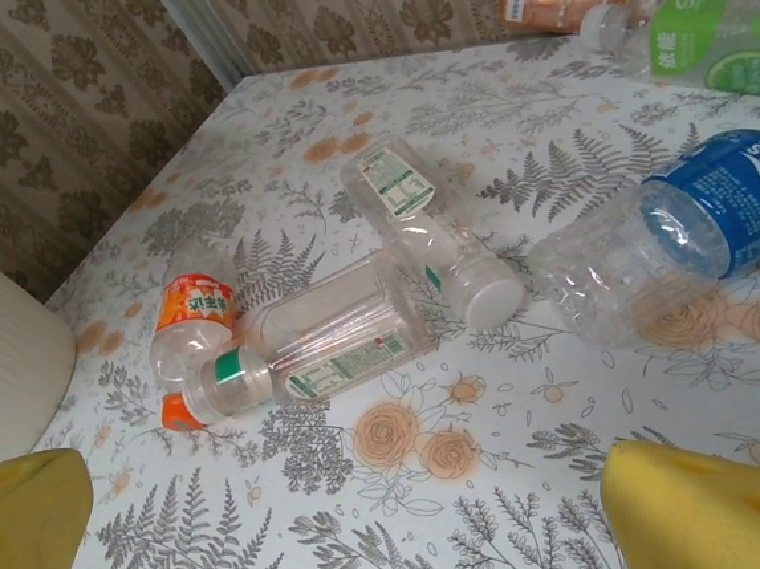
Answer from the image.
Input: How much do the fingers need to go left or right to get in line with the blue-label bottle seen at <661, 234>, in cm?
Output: Right by 14.9cm
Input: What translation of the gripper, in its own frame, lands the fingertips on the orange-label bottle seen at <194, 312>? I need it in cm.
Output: Left by 10.7cm; down by 11.9cm; forward by 26.9cm
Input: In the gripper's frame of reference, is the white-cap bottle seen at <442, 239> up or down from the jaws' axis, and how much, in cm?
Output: Down by 4.3cm
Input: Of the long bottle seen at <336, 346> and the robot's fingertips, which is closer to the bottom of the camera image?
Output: The robot's fingertips
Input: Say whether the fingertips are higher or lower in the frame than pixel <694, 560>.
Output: Higher
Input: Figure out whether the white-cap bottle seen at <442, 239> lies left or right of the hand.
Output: Right
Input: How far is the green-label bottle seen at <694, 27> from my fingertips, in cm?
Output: 37.1cm
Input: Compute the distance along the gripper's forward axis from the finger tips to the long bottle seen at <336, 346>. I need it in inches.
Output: 7.3in
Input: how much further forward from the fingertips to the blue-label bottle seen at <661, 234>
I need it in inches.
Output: 6.0in
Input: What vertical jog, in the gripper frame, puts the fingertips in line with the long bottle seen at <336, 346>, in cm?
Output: Down by 9.5cm
